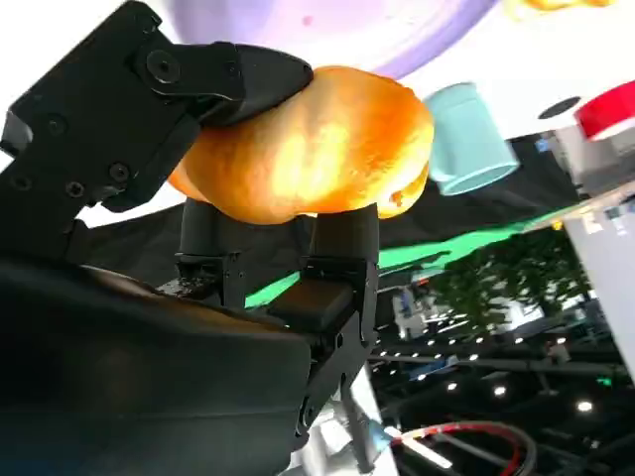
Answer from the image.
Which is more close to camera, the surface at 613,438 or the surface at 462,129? In the comparison between the surface at 613,438 and the surface at 462,129, the closer to the camera is the surface at 462,129.
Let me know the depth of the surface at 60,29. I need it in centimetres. From where the picture was taken, the surface at 60,29 is about 19.8 centimetres away.
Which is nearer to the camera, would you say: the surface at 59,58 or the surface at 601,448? The nearer to the camera, of the surface at 59,58 and the surface at 601,448, is the surface at 59,58.
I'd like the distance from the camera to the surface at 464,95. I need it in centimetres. The distance from the camera to the surface at 464,95 is 38.5 centimetres.
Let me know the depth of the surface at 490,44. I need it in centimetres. From the look of it, the surface at 490,44 is 33.4 centimetres from the camera.
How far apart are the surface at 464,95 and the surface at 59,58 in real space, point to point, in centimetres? The surface at 59,58 lies at a distance from the surface at 464,95 of about 34.0 centimetres.
